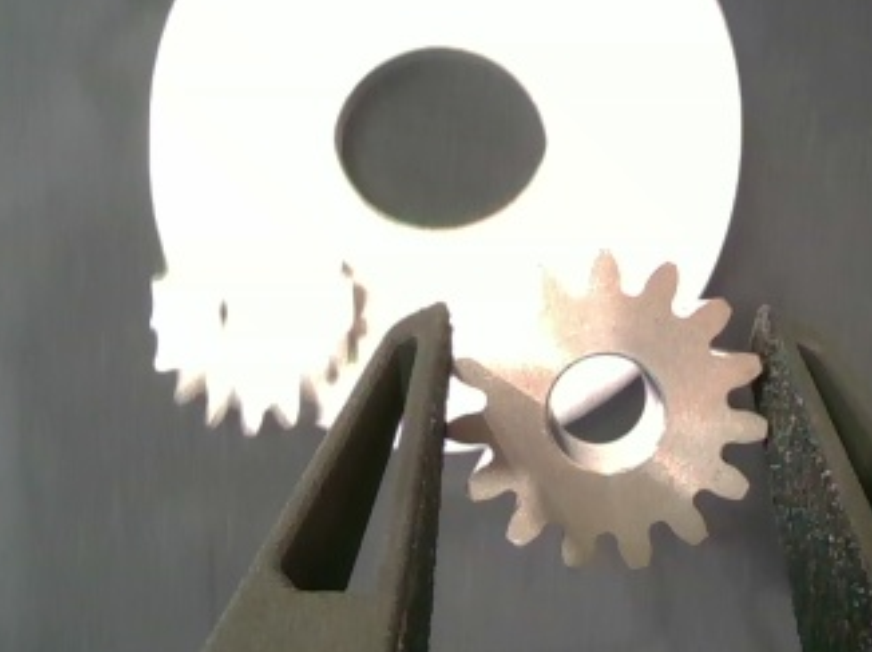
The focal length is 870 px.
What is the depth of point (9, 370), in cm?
21.0
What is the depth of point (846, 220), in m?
0.204
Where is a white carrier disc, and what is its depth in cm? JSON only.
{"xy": [448, 124], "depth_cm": 20.4}
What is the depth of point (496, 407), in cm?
11.1
